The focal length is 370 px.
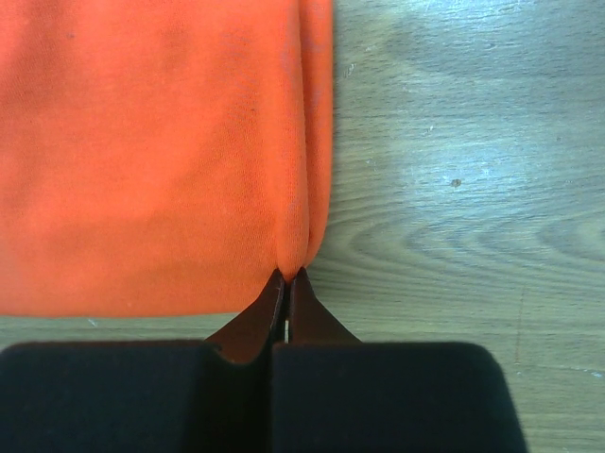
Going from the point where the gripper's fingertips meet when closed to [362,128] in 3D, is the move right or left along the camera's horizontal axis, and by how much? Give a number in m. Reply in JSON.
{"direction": "right", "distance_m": 0.025}

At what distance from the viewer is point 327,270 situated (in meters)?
0.150

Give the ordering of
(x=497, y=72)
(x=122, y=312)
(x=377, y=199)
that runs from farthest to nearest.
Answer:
1. (x=122, y=312)
2. (x=377, y=199)
3. (x=497, y=72)

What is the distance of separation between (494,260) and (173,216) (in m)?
0.122

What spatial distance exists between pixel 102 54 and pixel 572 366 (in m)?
0.216

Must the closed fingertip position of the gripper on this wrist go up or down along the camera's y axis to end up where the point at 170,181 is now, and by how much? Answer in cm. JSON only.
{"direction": "up", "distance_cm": 3.7}

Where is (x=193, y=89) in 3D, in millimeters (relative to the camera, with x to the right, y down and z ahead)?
(-37, -46, 121)

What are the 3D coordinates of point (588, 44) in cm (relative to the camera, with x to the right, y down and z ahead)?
(8.3, -5.4, 10.7)

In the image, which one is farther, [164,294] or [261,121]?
[164,294]

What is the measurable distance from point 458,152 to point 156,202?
0.109 metres

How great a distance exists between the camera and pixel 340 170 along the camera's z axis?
0.132m

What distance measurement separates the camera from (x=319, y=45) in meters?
0.112

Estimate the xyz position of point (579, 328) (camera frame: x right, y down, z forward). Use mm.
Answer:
(110, 40, 147)

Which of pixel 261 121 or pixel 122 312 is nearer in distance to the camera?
pixel 261 121

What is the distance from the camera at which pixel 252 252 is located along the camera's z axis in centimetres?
14.1

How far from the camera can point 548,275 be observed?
0.455ft

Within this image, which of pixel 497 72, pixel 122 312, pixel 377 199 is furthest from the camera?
pixel 122 312

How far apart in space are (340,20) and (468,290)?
10.8cm

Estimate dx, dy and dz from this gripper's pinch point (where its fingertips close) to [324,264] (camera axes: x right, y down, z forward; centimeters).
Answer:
(1.4, -0.5, 0.0)

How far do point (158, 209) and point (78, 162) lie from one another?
33mm

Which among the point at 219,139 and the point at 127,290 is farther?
the point at 127,290

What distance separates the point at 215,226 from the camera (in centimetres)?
13.9

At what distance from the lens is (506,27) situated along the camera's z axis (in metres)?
0.108

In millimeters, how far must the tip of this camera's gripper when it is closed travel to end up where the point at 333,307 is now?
24

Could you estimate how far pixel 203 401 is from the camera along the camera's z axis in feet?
0.128

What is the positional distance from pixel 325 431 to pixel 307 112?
0.106m

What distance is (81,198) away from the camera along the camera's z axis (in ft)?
0.462
